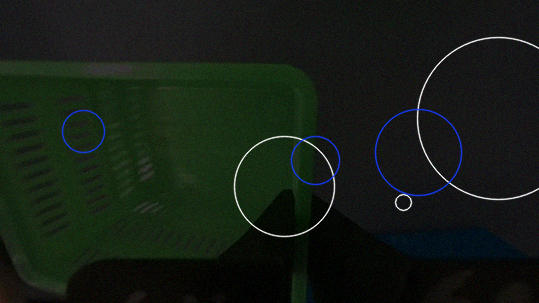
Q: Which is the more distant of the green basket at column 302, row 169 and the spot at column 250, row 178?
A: the spot at column 250, row 178
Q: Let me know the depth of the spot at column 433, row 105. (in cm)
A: roughly 20.7 cm
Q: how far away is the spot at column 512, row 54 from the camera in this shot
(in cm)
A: roughly 19.2 cm
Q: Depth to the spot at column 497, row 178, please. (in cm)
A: roughly 22.1 cm
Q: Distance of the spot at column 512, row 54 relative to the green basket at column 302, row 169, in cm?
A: roughly 20.9 cm
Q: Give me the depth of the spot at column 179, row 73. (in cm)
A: roughly 8.6 cm
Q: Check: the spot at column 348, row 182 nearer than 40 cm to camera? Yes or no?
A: yes
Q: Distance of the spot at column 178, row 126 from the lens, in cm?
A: roughly 19.6 cm
